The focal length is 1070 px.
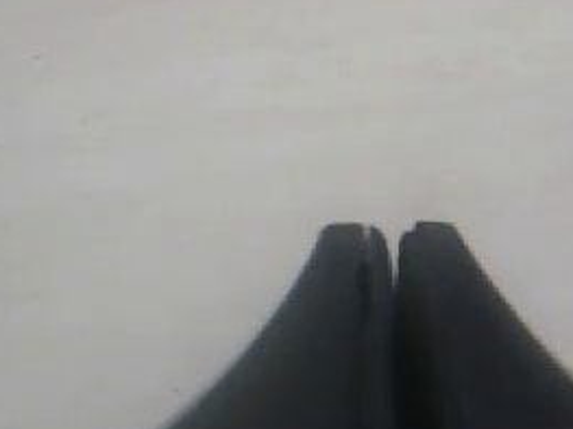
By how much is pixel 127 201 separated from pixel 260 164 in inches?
2.05

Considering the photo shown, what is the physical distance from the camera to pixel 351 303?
96 millimetres

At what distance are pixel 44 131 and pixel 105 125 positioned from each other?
2.5cm

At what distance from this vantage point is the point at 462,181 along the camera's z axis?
1.316ft

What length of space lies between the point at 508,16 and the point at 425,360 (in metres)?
0.417

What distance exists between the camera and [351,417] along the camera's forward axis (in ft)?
0.257

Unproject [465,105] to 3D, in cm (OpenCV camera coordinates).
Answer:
(7.3, -4.4, 43.6)

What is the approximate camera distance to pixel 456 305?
0.096 m

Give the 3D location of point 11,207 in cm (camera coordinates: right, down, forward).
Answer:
(-10.5, -0.4, 43.2)

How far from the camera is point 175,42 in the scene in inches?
19.94

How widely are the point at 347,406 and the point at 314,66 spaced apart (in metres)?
0.403

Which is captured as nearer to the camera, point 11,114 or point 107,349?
point 107,349

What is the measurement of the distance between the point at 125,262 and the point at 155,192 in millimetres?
37

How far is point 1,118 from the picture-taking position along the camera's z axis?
48.0 centimetres

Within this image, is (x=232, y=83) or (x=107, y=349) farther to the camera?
(x=232, y=83)

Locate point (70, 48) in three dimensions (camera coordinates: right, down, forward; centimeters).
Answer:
(-10.2, -7.9, 51.7)

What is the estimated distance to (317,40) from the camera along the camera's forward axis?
0.490 meters

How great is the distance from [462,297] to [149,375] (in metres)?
0.269

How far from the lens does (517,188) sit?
1.290ft

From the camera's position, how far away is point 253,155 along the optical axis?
1.418 ft
